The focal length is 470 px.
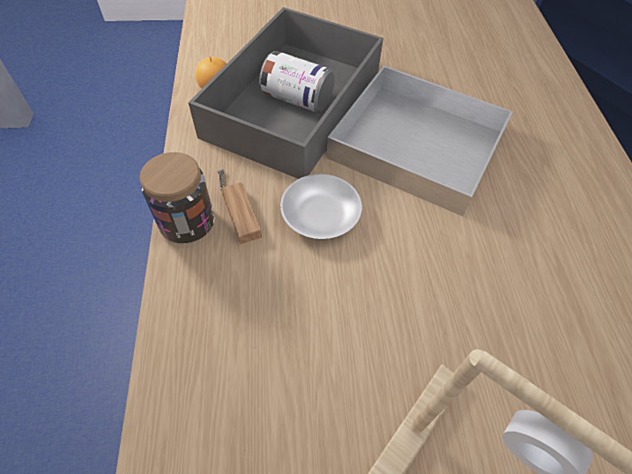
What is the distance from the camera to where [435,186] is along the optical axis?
0.678 meters

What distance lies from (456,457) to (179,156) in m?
0.488

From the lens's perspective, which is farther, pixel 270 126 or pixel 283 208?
pixel 270 126

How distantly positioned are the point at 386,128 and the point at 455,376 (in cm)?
52.1

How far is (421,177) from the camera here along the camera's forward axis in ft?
2.227

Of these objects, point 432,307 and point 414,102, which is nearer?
point 432,307

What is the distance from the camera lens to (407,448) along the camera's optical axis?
1.655 ft

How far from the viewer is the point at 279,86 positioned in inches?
30.53

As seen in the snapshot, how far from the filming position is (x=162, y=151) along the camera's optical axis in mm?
1697

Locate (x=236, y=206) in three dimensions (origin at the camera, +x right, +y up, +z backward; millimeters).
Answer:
(-114, 44, -672)

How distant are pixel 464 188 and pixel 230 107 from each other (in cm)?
41.8

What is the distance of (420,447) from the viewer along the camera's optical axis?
507 millimetres

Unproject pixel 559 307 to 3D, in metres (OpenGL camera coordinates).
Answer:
(0.322, -0.094, -0.615)

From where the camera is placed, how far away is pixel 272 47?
0.874m

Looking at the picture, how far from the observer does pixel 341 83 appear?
2.810 ft

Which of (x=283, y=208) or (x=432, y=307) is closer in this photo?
(x=432, y=307)

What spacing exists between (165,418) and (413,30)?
851 mm

